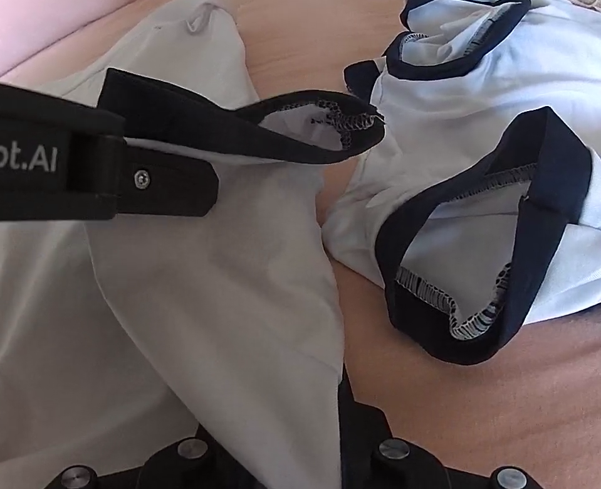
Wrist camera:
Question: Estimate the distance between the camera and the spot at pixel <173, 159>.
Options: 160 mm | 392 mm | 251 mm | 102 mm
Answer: 102 mm

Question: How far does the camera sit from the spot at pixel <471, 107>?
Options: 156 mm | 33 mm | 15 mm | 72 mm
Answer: 156 mm

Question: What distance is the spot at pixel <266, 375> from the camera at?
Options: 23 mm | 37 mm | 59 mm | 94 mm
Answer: 94 mm

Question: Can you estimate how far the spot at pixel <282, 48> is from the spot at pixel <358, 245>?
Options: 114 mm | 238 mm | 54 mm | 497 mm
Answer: 238 mm

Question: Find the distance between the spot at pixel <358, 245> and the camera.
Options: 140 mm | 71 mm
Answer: 140 mm

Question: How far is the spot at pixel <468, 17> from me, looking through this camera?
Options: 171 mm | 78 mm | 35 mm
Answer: 171 mm

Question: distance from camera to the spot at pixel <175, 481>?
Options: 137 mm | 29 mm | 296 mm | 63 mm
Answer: 63 mm

